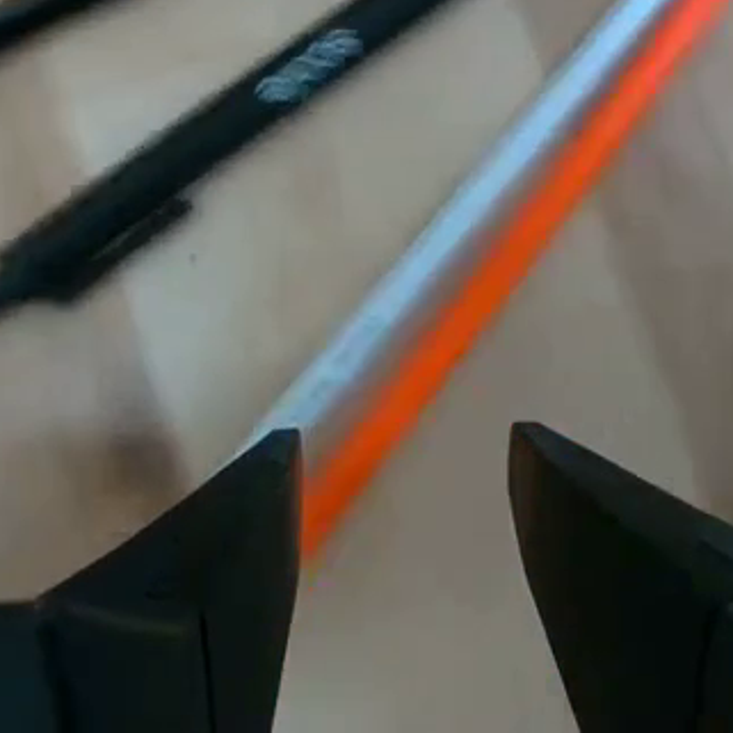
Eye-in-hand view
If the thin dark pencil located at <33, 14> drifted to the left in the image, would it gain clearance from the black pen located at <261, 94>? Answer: yes
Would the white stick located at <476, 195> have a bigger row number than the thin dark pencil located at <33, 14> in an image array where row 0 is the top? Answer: yes
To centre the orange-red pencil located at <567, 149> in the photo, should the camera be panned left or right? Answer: right
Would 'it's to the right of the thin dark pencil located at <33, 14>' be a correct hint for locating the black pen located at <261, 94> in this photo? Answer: yes
